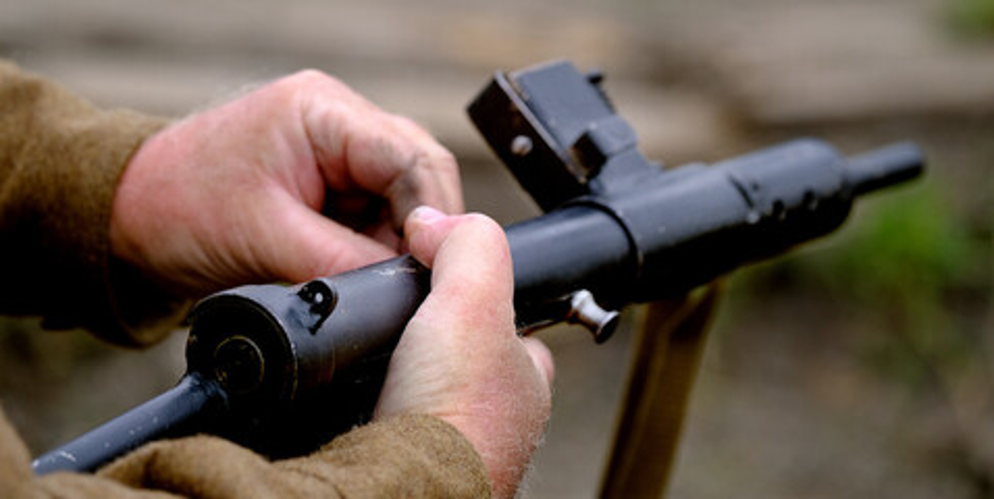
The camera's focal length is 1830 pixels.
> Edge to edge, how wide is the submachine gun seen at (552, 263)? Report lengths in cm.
9.2 centimeters
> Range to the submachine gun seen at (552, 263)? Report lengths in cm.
71.3 centimeters
